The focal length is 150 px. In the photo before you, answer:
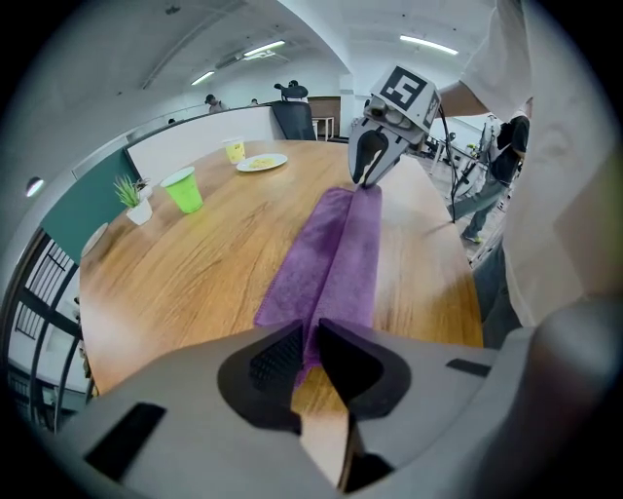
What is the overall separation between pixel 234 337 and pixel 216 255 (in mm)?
144

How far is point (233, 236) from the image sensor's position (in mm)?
205

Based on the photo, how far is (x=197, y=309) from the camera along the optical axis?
0.437ft

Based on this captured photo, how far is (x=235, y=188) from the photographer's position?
30.6cm

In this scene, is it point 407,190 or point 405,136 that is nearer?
point 405,136

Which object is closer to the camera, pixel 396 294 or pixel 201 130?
pixel 396 294

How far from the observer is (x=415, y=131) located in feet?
0.501

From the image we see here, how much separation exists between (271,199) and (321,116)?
16.709 feet

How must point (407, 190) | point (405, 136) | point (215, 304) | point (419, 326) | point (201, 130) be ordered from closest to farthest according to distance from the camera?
1. point (419, 326)
2. point (215, 304)
3. point (405, 136)
4. point (407, 190)
5. point (201, 130)

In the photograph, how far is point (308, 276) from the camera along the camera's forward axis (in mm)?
161

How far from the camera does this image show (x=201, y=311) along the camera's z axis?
13.2 cm

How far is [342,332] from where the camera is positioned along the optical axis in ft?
0.278

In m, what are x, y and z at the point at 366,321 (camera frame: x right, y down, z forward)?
(0.057, 0.072, 0.132)

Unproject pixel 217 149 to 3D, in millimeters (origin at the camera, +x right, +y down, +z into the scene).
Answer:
(-531, -574, 669)

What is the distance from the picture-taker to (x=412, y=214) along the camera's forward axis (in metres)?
0.234

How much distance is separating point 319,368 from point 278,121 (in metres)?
1.464

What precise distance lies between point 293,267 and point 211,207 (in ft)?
0.756
